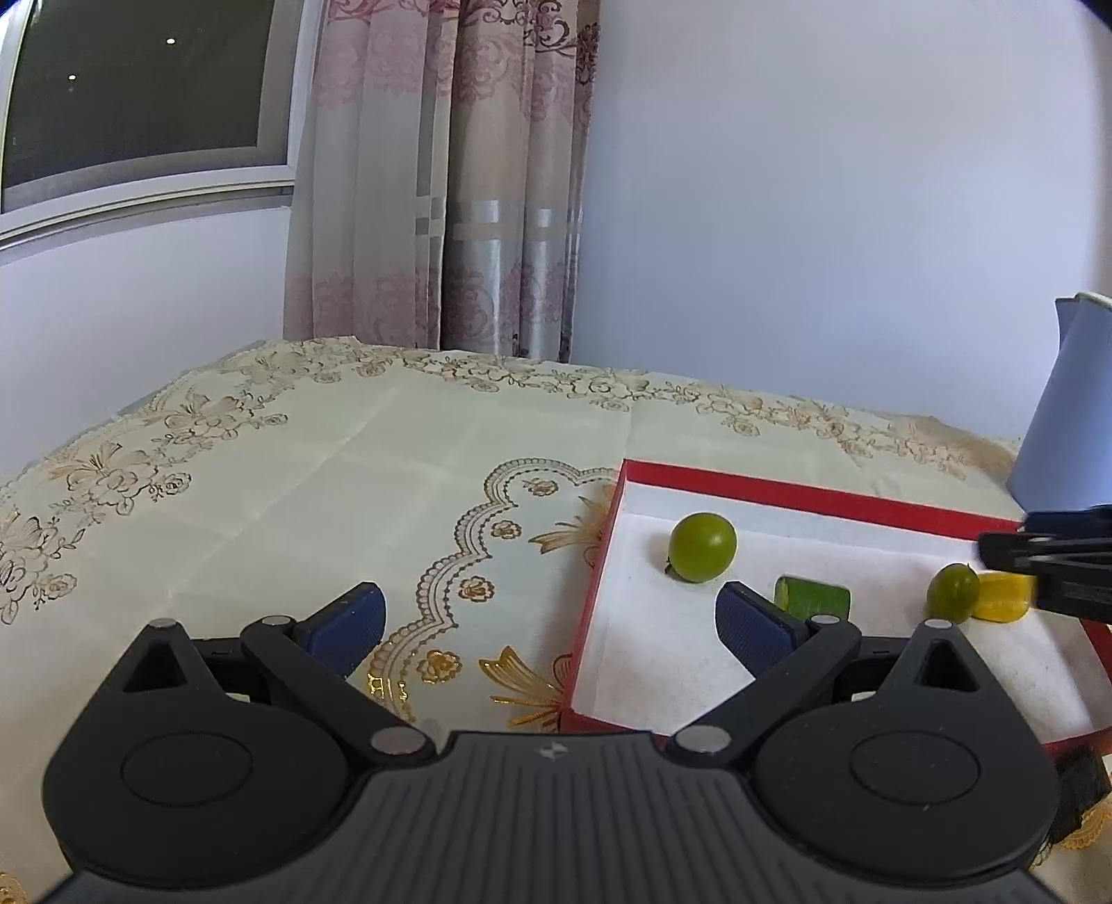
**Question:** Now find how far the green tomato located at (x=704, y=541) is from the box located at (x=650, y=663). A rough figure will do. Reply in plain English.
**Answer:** In the real scene, the box located at (x=650, y=663) and the green tomato located at (x=704, y=541) are separated by 7 centimetres, point to point.

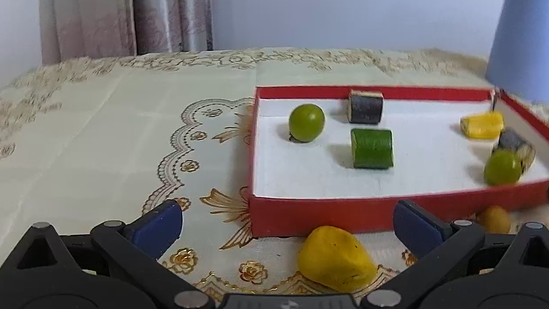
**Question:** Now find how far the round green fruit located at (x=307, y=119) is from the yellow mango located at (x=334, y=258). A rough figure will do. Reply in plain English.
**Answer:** In the real scene, the yellow mango located at (x=334, y=258) and the round green fruit located at (x=307, y=119) are separated by 15 centimetres, point to point.

